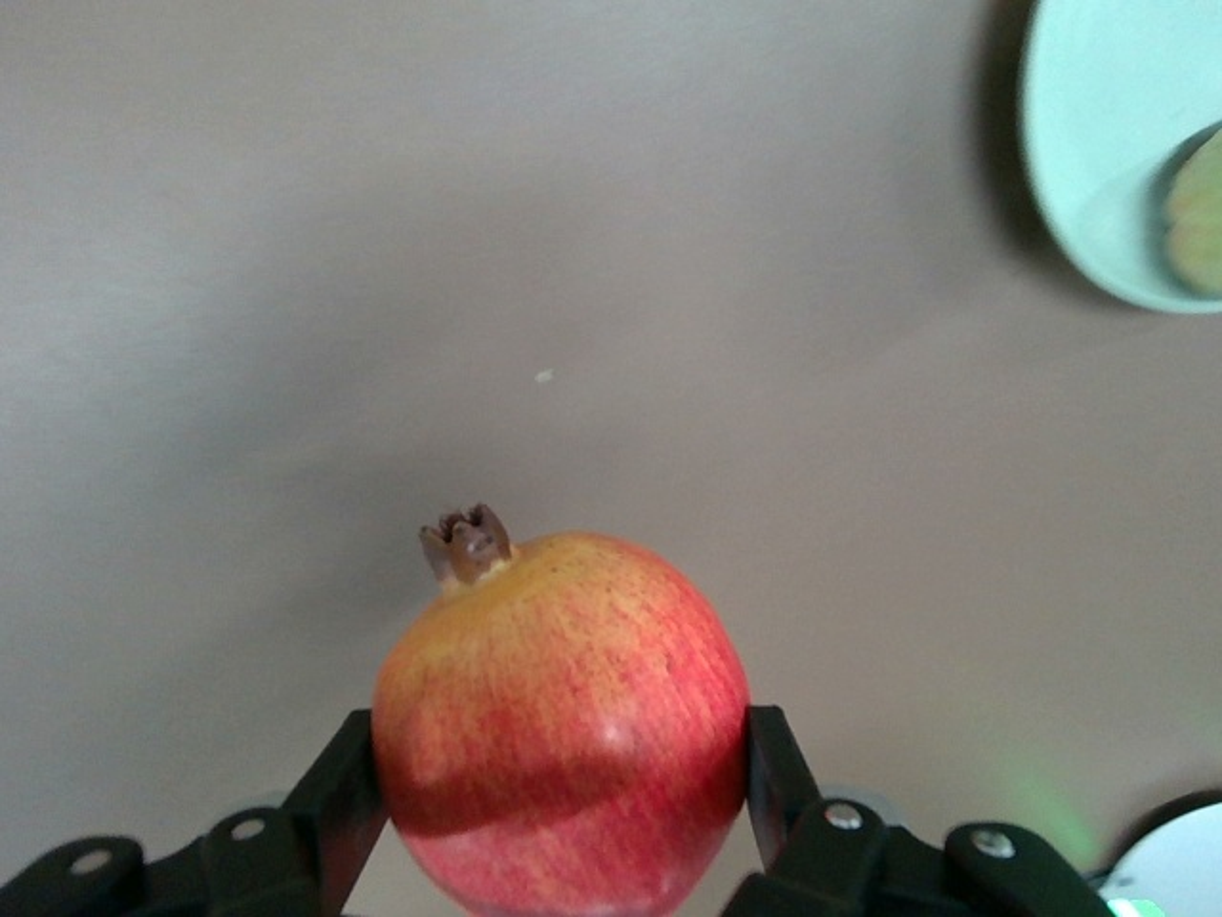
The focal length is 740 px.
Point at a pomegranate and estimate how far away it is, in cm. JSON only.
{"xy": [562, 698], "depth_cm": 12.2}
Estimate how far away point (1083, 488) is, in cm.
40.1
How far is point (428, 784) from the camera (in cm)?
12.4
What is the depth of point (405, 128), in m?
0.30
